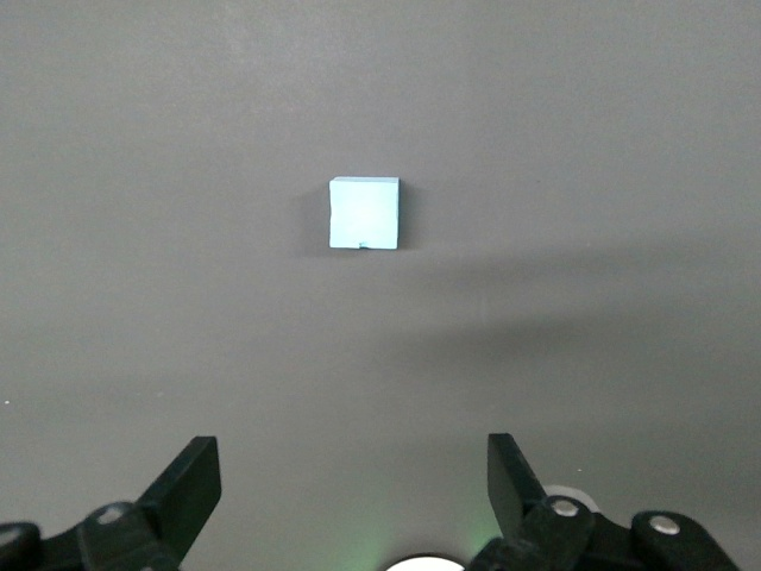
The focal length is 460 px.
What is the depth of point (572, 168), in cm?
45.0
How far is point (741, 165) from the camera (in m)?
0.45
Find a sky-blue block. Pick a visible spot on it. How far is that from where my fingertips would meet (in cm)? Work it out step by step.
Where the fingertips would meet: pixel (355, 464), depth ≈ 16.4 cm
Sky-blue block: pixel (363, 201), depth ≈ 41.2 cm
Forward = object depth − fingertip depth = 41.2 − 16.4 = 24.8 cm
Right of the fingertips ≈ -0.8 cm
Down from the fingertips ≈ -14.2 cm
Total distance = √(forward² + right² + down²) = √(24.8² + (-0.8)² + (-14.2)²) = 28.6 cm
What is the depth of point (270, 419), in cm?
54.4
